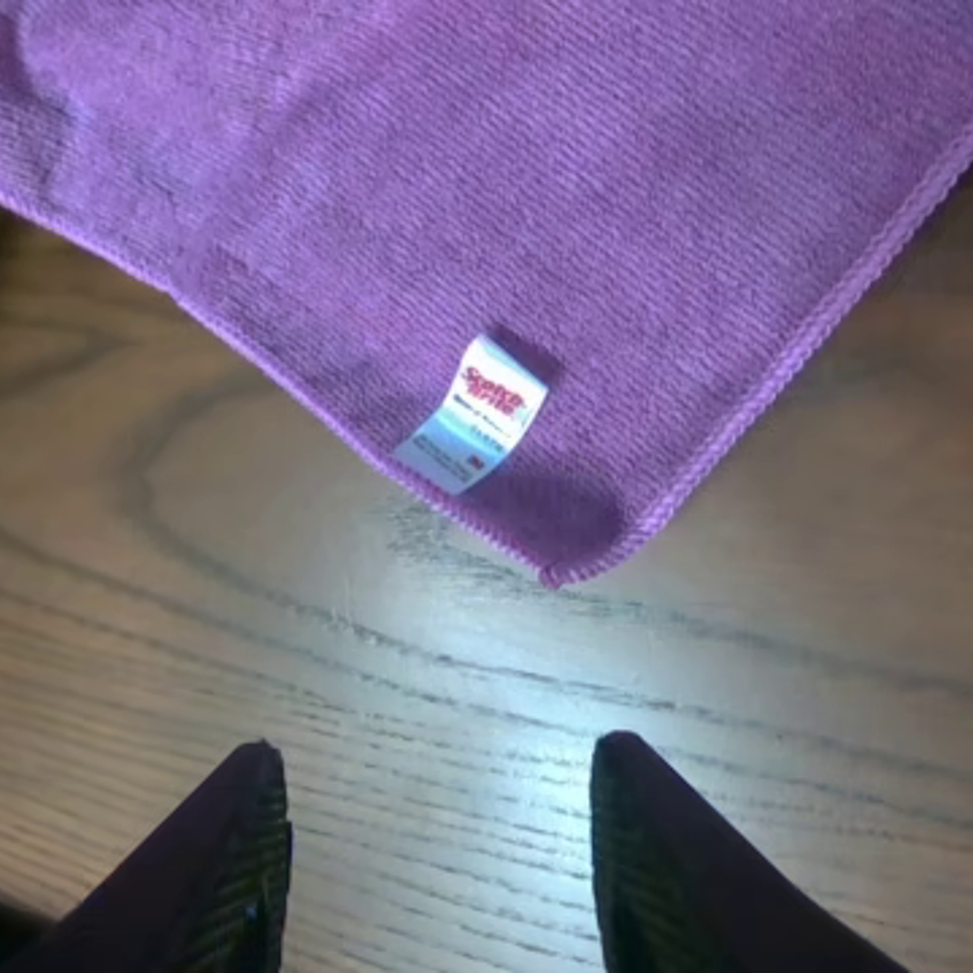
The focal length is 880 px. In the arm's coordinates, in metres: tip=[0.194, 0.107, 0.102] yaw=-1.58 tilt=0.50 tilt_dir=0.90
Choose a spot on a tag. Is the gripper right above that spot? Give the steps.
Tag: pixel (468, 436)
Spot straight below the gripper: (627, 577)
Error right in the image: about -0.037 m
Error up in the image: about 0.031 m
Image right, in the arm's axes = (cos(yaw), sin(yaw)) = (cos(-1.58), sin(-1.58)) = (-0.009, -1.000)
Image up, in the arm's axes = (-sin(yaw), cos(yaw)) = (1.000, -0.009)
Move = error right * image right + error up * image up = -0.037 * (-0.009, -1.000) + 0.031 * (1.000, -0.009) = (0.031, 0.037) m
New position = tip + move = (0.194, 0.107) + (0.031, 0.037) = (0.225, 0.144) m
Distance to move = sqrt(0.031^2 + 0.037^2) = 0.048 m
Lined up (within 0.02 m)? 0.048 >= 0.02, so no
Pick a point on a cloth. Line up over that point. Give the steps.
Cloth: pixel (620, 185)
Spot straight below the gripper: (627, 577)
Error right in the image: about -0.004 m
Error up in the image: about 0.086 m
Image right, in the arm's axes = (cos(yaw), sin(yaw)) = (cos(-1.58), sin(-1.58)) = (-0.009, -1.000)
Image up, in the arm's axes = (-sin(yaw), cos(yaw)) = (1.000, -0.009)
Move = error right * image right + error up * image up = -0.004 * (-0.009, -1.000) + 0.086 * (1.000, -0.009) = (0.086, 0.003) m
New position = tip + move = (0.194, 0.107) + (0.086, 0.003) = (0.280, 0.110) m
Distance to move = sqrt(0.086^2 + 0.003^2) = 0.086 m
Lined up before the move (within 0.02 m)? 0.086 >= 0.02, so no
